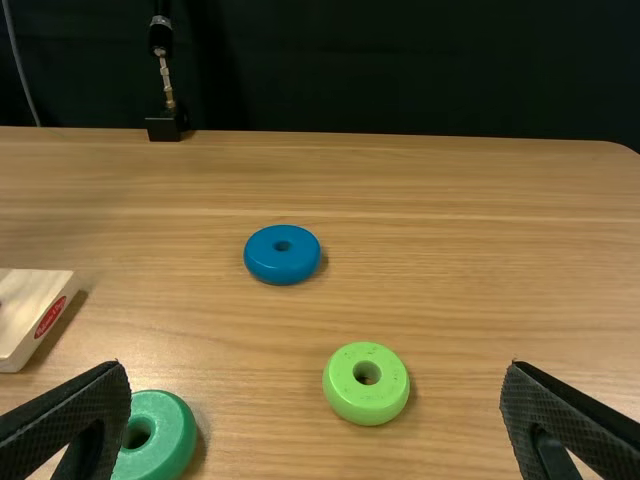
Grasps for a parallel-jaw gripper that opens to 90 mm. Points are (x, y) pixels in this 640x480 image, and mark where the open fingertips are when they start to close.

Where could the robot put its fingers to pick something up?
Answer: [[307, 377], [424, 404]]

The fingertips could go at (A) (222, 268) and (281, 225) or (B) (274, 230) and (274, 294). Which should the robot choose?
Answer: B

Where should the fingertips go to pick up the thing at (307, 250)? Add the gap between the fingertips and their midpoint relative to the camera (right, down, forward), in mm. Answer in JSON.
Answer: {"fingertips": [[233, 261], [330, 257]], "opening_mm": 87, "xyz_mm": [-28, 16, 349]}

